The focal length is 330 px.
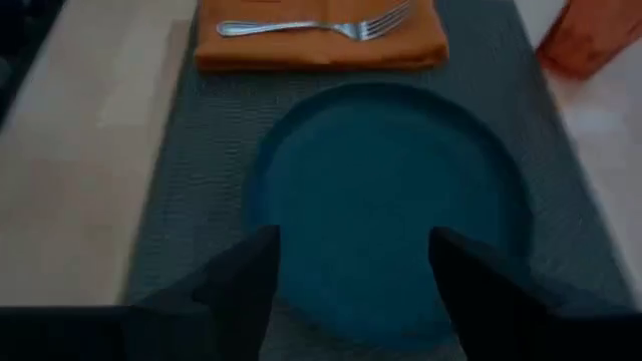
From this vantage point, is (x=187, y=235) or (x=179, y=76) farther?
(x=179, y=76)

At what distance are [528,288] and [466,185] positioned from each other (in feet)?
0.67

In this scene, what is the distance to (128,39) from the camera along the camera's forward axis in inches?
13.25

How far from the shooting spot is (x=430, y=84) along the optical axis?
1.021 feet

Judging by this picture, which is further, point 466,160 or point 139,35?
point 139,35

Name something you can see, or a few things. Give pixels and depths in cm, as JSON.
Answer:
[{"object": "teal plate", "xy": [386, 205], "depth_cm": 24.8}]

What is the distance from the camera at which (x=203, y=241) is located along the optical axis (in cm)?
24.1

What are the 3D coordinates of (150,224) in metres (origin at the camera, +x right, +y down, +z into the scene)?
(-0.130, 0.032, 0.245)

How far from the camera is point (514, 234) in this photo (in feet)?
0.74

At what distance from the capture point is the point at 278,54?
1.003 feet

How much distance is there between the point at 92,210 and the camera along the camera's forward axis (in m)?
0.25

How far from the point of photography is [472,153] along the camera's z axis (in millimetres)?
255

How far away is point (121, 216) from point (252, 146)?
0.11 meters

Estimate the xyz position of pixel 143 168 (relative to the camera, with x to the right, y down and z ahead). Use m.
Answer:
(-0.146, -0.011, 0.265)

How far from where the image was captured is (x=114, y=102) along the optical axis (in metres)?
0.30

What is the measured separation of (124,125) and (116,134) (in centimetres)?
1.1

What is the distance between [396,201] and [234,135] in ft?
0.48

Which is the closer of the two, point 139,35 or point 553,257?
point 553,257
